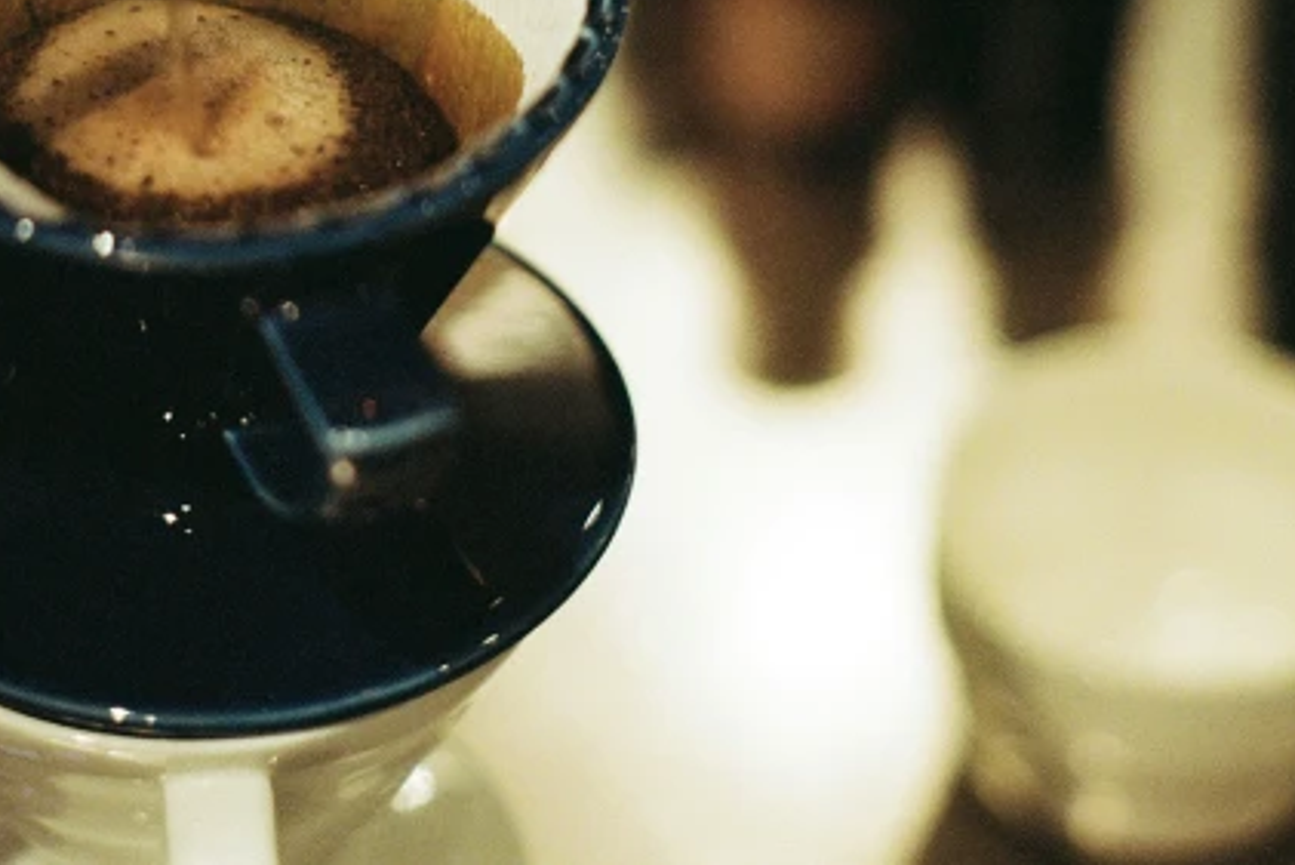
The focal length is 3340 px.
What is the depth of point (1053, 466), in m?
0.620
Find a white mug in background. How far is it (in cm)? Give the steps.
Position in the image: (1170, 589)
Opposite edges: (1096, 854), (1238, 349)
Size in pixels = √((1238 - 1096)² + (854 - 349)²) = 525 px
Real size ≈ 9.4 cm
Distance from the camera = focal length × real size / size in pixels = 3340 × 9.4 / 525 = 59.8 cm
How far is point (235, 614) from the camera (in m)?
0.426
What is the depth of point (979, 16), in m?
0.761
